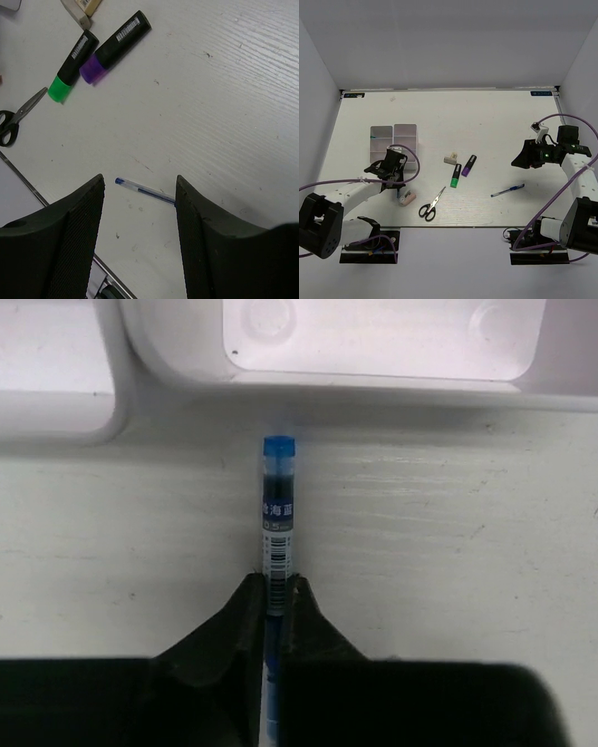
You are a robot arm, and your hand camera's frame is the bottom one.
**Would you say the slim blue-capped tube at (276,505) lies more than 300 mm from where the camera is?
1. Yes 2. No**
2

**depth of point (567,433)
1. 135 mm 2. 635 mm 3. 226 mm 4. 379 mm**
1

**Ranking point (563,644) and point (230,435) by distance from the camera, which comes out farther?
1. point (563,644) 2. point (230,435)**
1

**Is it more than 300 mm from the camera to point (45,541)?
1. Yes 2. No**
2

